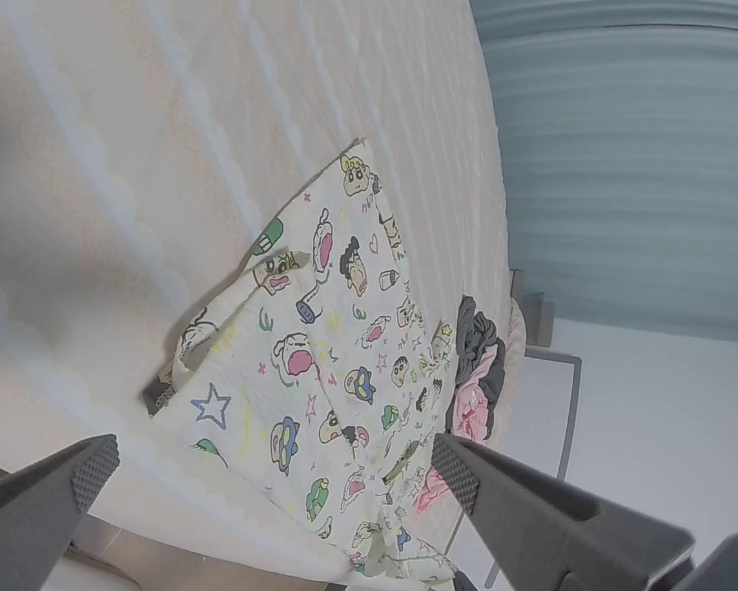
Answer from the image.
Which of point (166,441) or point (398,336) is the shorter distance from the camera? Pretty sure it's point (166,441).
Estimate the camera's range to point (343,118). Somewhere near 11.9in.
distance from camera to point (287,205)? Roughly 9.5in from the viewpoint.
which is deeper point (403,330) or point (37,26) Point (403,330), I'd say.
Point (160,397): less than 10in from camera? Yes.
